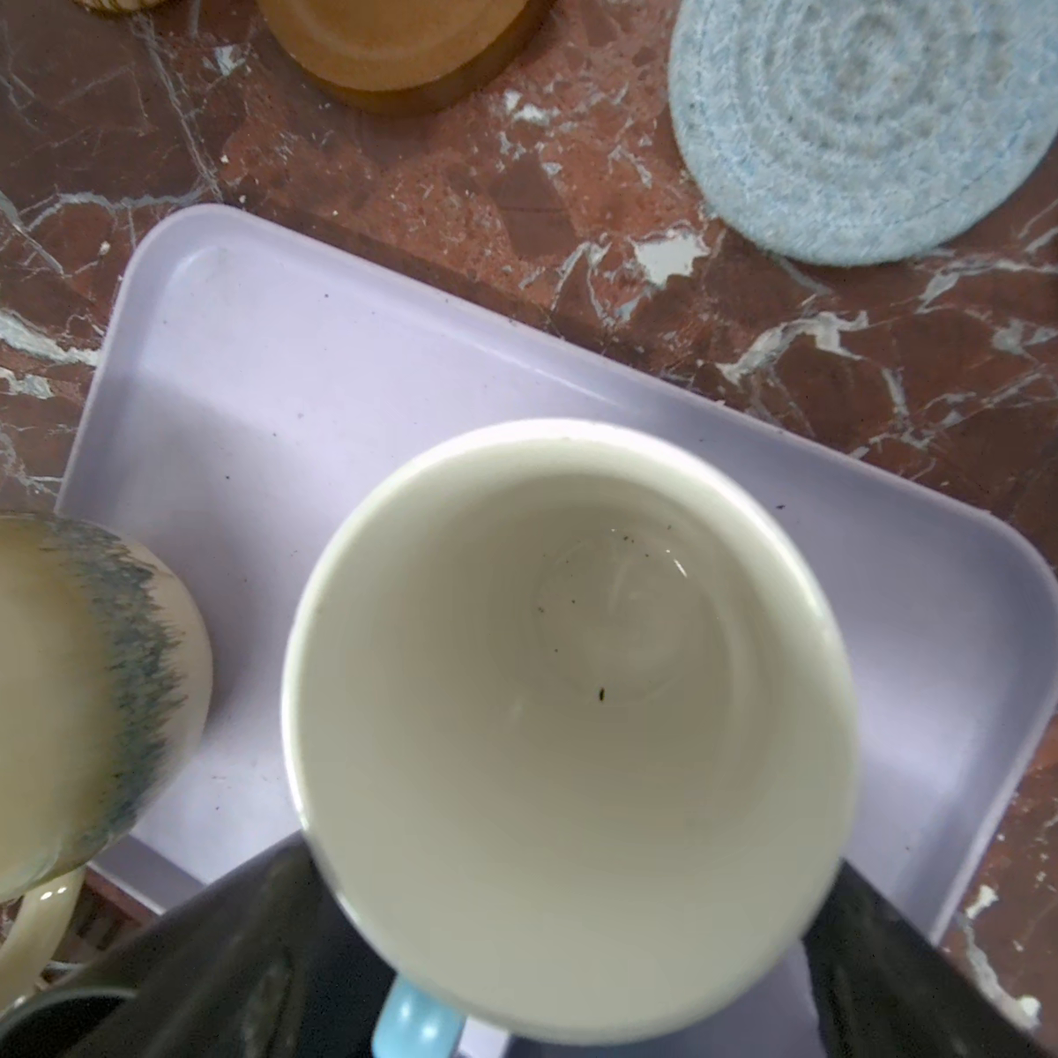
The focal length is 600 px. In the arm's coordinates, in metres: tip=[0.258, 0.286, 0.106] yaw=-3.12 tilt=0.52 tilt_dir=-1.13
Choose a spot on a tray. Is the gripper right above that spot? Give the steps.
Tray: pixel (292, 368)
Going straight down, the gripper lands at: (611, 701)
Error right in the picture ~ -0.110 m
Error up in the picture ~ 0.104 m
Picture right, in the arm's axes = (cos(yaw), sin(yaw)) = (cos(-3.12), sin(-3.12)) = (-1.000, -0.022)
Picture up, in the arm's axes = (-sin(yaw), cos(yaw)) = (0.022, -1.000)
Move = error right * picture right + error up * picture up = -0.110 * (-1.000, -0.022) + 0.104 * (0.022, -1.000) = (0.112, -0.102) m
Goal = tip + move = (0.258, 0.286) + (0.112, -0.102) = (0.370, 0.184) m
Distance to move = sqrt(0.112**2 + (-0.102)**2) = 0.151 m
Lined up (within 0.02 m)? 0.151 >= 0.02, so no
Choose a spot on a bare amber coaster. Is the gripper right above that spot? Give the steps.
Bare amber coaster: pixel (398, 56)
Going straight down, the gripper lands at: (611, 701)
Error right in the picture ~ -0.066 m
Error up in the picture ~ 0.193 m
Picture right, in the arm's axes = (cos(yaw), sin(yaw)) = (cos(-3.12), sin(-3.12)) = (-1.000, -0.022)
Picture up, in the arm's axes = (-sin(yaw), cos(yaw)) = (0.022, -1.000)
Move = error right * picture right + error up * picture up = -0.066 * (-1.000, -0.022) + 0.193 * (0.022, -1.000) = (0.070, -0.192) m
Goal = tip + move = (0.258, 0.286) + (0.070, -0.192) = (0.328, 0.094) m
Distance to move = sqrt(0.070**2 + (-0.192)**2) = 0.204 m
Lined up (within 0.02 m)? 0.204 >= 0.02, so no
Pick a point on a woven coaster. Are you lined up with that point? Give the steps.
Woven coaster: pixel (862, 119)
Going straight down, the gripper lands at: (611, 701)
Error right in the picture ~ 0.071 m
Error up in the picture ~ 0.157 m
Picture right, in the arm's axes = (cos(yaw), sin(yaw)) = (cos(-3.12), sin(-3.12)) = (-1.000, -0.022)
Picture up, in the arm's axes = (-sin(yaw), cos(yaw)) = (0.022, -1.000)
Move = error right * picture right + error up * picture up = 0.071 * (-1.000, -0.022) + 0.157 * (0.022, -1.000) = (-0.068, -0.159) m
Goal = tip + move = (0.258, 0.286) + (-0.068, -0.159) = (0.190, 0.127) m
Distance to move = sqrt((-0.068)**2 + (-0.159)**2) = 0.173 m
Lined up (within 0.02 m)? 0.173 >= 0.02, so no
